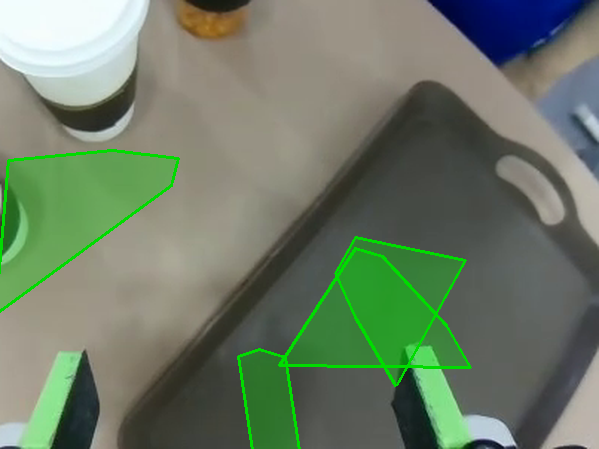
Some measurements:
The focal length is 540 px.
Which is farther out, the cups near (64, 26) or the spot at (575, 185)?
The spot at (575, 185)
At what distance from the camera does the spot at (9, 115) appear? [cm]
Approx. 38 cm
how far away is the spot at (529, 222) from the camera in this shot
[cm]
Approx. 47 cm
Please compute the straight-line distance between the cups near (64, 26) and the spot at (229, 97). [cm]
Approx. 20 cm
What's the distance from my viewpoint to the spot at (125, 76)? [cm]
Approx. 30 cm
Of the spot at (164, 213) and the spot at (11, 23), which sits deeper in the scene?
The spot at (164, 213)
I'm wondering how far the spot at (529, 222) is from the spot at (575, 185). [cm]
Approx. 8 cm
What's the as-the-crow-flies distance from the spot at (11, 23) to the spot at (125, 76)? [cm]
Approx. 9 cm
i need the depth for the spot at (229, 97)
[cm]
Approx. 42 cm
